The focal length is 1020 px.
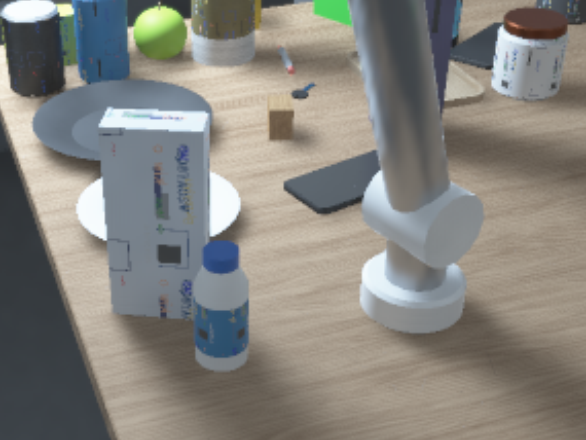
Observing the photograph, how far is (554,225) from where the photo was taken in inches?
42.54

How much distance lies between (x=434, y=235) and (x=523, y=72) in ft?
1.67

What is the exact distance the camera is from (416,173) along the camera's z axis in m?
0.84

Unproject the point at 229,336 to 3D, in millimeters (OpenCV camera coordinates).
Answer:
(-53, 96, 845)

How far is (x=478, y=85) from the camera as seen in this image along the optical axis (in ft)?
4.39

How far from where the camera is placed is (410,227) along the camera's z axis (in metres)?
0.87

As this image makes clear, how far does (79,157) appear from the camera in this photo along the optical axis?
44.61 inches

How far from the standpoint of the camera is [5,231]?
2632 mm

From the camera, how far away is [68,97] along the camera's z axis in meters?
1.27

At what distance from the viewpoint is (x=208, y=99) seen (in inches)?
51.70

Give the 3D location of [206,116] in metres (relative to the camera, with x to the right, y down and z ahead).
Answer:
(-0.071, -0.086, 0.844)

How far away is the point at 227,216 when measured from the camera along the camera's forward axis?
104.9 cm

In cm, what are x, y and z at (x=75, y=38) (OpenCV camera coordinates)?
(-29.8, -25.1, 138.0)

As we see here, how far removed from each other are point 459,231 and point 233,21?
60.0 centimetres

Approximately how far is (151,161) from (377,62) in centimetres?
20.2

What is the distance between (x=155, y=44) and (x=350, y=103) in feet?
0.93
